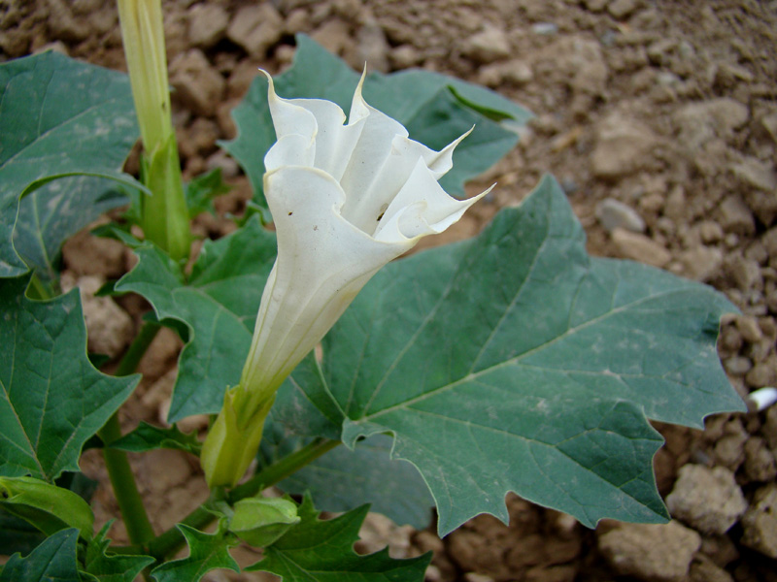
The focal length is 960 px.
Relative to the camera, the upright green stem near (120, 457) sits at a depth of 22.1 cm.
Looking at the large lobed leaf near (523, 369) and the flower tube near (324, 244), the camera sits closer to the flower tube.
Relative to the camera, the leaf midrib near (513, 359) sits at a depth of 21.1 cm.
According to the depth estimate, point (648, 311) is 21.3 cm from the camera.
